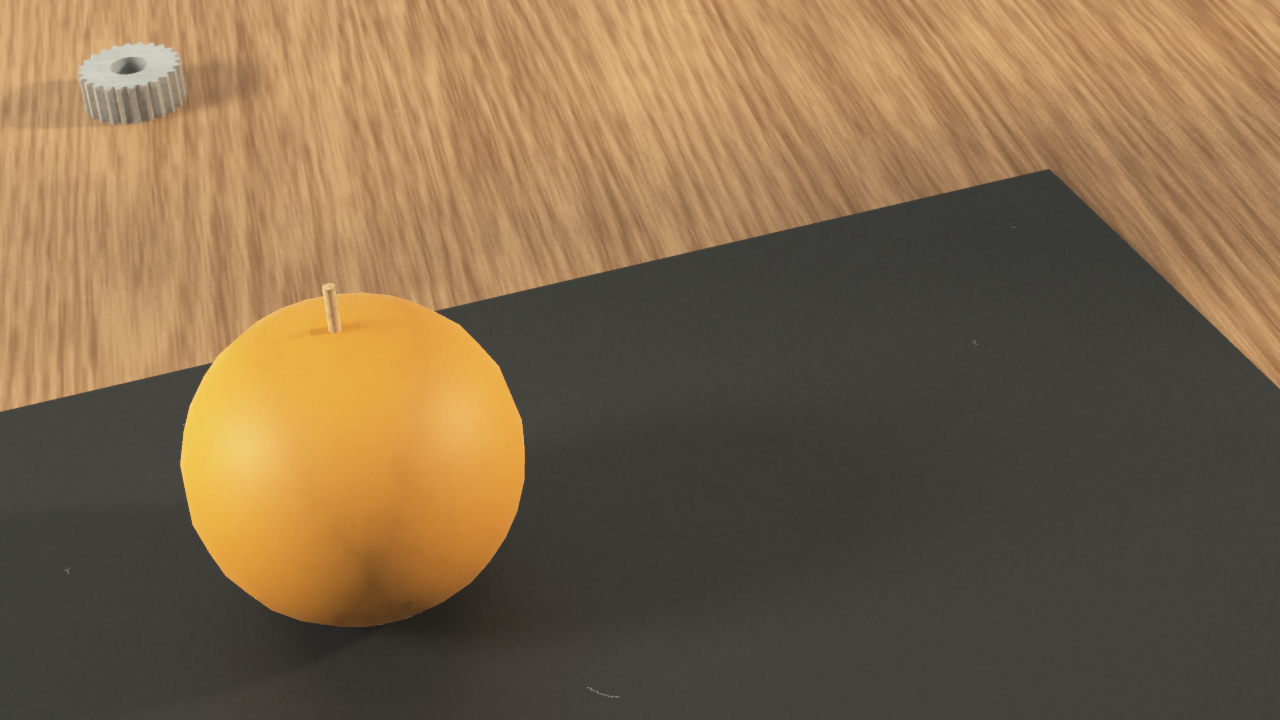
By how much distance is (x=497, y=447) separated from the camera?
42.9 centimetres

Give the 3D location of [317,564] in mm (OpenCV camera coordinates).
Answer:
(-62, 39, 417)

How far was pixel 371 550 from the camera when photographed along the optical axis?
1.364ft

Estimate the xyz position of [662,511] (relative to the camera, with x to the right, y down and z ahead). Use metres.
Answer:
(0.005, 0.033, 0.478)

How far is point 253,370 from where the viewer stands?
1.388ft

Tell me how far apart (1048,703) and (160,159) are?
1.040 feet

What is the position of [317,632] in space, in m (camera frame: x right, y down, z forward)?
(-0.067, 0.057, 0.451)

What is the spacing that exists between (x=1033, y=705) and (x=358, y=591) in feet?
0.438

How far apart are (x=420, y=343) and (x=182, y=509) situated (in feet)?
0.300

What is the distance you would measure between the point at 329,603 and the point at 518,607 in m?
0.047

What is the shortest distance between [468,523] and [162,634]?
0.249 ft

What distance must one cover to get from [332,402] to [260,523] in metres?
0.027

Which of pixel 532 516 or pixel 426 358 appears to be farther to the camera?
pixel 532 516

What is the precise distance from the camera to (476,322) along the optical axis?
54.3 centimetres

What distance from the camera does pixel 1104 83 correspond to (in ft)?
2.069

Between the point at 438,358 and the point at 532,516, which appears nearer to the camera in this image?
the point at 438,358

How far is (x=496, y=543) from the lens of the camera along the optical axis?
0.439m

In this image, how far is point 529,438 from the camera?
1.648 feet

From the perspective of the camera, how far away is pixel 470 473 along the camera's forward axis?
42.2 centimetres

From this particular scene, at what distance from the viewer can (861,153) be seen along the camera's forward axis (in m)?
0.604
